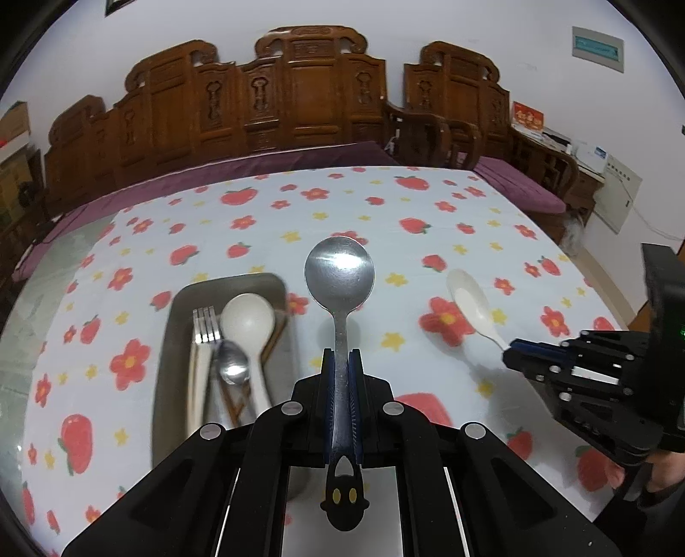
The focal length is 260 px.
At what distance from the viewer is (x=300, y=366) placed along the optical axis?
0.814 ft

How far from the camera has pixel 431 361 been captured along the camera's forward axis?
0.253 meters

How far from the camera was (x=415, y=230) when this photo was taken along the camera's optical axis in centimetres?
41.5

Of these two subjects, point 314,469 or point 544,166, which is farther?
point 544,166

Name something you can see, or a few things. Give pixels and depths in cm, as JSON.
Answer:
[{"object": "metal spoon", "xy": [339, 274], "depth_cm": 15.1}, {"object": "tray", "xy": [164, 385], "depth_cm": 17.8}]

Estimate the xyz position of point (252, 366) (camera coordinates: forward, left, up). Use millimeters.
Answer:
(224, 82, -69)

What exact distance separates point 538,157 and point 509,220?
1.025 m

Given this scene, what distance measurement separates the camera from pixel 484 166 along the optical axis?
1.013 meters

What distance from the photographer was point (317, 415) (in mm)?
80

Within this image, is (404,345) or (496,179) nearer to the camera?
(404,345)

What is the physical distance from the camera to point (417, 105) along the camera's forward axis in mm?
1060

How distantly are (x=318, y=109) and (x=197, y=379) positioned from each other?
1218 mm

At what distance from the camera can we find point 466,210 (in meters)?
0.482

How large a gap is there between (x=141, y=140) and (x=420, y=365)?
1.495 metres

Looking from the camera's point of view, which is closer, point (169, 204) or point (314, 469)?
point (314, 469)

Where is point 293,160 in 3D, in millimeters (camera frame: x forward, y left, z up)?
(952, 196, 527)

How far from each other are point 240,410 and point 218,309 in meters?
0.116

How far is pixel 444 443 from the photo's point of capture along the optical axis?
0.069 m
